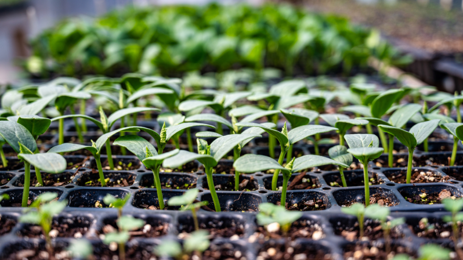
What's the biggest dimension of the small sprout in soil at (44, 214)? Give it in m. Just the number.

0.039

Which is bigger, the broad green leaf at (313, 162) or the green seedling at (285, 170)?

green seedling

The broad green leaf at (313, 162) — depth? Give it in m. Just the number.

0.329

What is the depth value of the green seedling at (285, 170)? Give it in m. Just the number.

0.336

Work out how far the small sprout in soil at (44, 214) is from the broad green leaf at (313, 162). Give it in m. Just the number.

0.178

